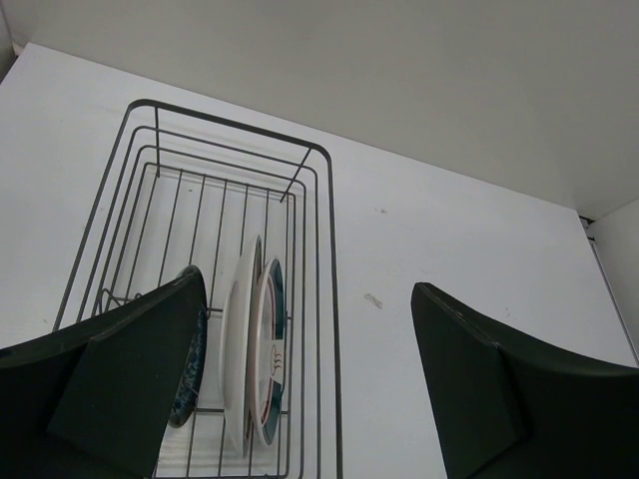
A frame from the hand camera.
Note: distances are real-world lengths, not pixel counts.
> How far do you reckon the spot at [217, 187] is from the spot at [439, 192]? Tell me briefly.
Looks like 16.4 inches.
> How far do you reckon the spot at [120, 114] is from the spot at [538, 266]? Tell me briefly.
Looks like 30.2 inches.
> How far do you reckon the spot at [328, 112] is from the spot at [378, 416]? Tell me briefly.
Looks like 18.6 inches.
